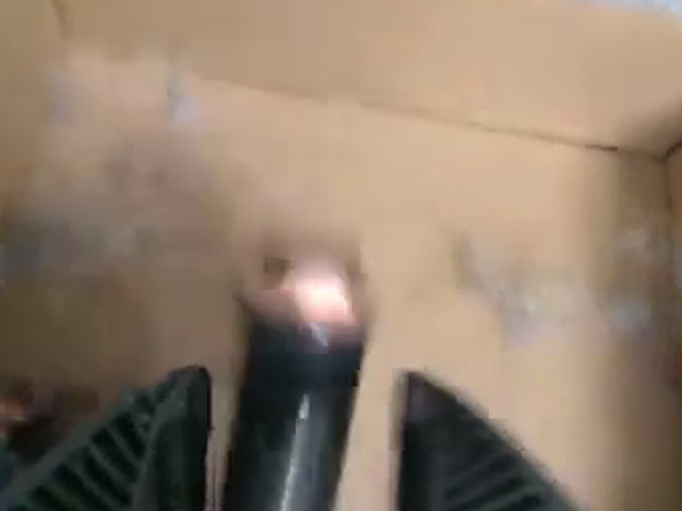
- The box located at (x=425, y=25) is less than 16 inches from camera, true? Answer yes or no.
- Yes.
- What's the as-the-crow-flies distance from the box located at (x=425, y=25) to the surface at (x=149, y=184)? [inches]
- Approximately 2.6 inches.
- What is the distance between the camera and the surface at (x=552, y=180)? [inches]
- It's 8.4 inches away.
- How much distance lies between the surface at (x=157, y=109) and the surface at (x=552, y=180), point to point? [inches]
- Just about 3.6 inches.
